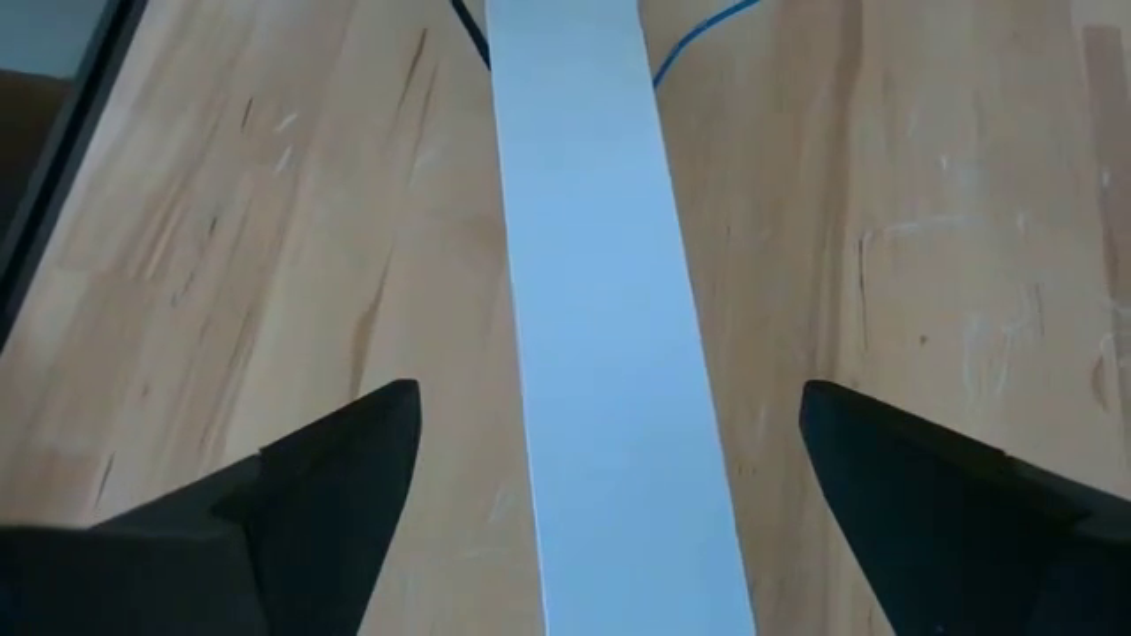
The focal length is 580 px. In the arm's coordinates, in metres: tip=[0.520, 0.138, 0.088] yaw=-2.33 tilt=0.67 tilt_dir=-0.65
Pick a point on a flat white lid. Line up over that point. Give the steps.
Flat white lid: at (608, 354)
Where the gripper would land: (621, 436)
Error right in the image ≈ -0.003 m
Error up in the image ≈ 0.021 m
Image right, in the arm's axes = (cos(yaw), sin(yaw)) = (cos(-2.33), sin(-2.33)) = (-0.688, -0.725)
Image up, in the arm's axes = (-sin(yaw), cos(yaw)) = (0.725, -0.688)
Move = error right × image right + error up × image up = -0.003 × (-0.688, -0.725) + 0.021 × (0.725, -0.688) = (0.017, -0.012) m
New position = tip + move = (0.520, 0.138) + (0.017, -0.012) = (0.537, 0.126) m
Length of the move = √(0.017² + (-0.012)²) = 0.021 m
Lined up before the move (within 0.02 m)? 0.021 ≥ 0.02, so no
